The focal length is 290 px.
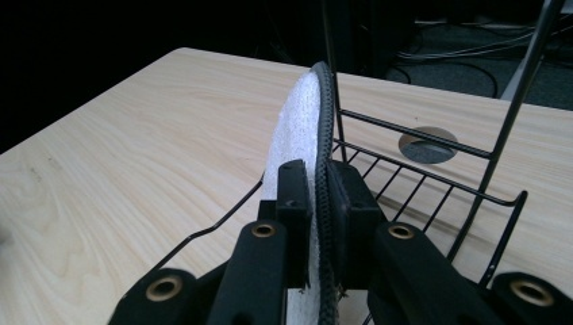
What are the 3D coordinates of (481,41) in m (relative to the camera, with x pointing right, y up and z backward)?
(0.903, 0.557, -1.345)

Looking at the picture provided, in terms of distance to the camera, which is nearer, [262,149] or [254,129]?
[262,149]

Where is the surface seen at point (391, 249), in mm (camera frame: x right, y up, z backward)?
(22, -19, -62)

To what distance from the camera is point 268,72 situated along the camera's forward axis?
42.7 cm

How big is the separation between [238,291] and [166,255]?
223 millimetres

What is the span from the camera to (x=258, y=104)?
372mm

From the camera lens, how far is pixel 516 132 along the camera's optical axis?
242mm

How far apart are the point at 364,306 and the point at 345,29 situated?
3.880 ft

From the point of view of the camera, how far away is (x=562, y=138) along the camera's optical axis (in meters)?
0.227

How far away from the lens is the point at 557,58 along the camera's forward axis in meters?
1.145

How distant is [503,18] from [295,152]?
167.8 centimetres

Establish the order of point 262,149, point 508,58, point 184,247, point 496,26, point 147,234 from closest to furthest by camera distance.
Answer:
point 184,247
point 147,234
point 262,149
point 508,58
point 496,26

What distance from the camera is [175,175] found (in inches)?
12.48

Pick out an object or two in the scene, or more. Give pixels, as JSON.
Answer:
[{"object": "plate", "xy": [295, 122]}]

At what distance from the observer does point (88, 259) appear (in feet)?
0.869

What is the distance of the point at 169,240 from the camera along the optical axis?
0.256 metres

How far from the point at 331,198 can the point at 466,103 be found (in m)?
0.257

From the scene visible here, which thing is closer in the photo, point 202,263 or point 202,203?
point 202,263
